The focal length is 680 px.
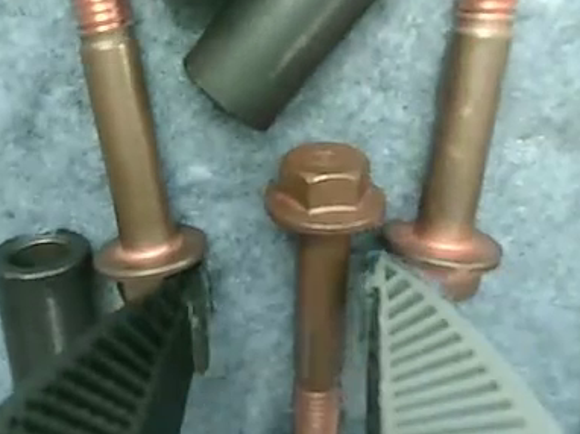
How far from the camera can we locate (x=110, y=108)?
0.111 meters

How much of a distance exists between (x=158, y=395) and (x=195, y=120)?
1.87 inches

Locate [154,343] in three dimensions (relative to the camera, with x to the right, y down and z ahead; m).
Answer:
(-0.022, 0.021, 0.112)

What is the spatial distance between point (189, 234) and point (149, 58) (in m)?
0.032

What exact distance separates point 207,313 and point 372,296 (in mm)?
33

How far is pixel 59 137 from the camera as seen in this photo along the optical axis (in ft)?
0.393

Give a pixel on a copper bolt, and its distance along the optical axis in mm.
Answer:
(321,276), 126 mm

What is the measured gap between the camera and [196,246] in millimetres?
122

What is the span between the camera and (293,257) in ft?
0.440

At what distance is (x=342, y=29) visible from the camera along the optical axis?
0.108m

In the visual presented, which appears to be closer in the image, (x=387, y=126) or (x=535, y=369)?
(x=387, y=126)

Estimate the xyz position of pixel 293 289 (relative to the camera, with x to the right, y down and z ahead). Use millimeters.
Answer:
(1, 14, 137)

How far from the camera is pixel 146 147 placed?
11.5 cm

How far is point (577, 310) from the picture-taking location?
0.146 m

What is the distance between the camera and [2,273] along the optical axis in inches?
4.53

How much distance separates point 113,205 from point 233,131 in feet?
0.083

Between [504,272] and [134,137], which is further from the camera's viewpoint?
[504,272]
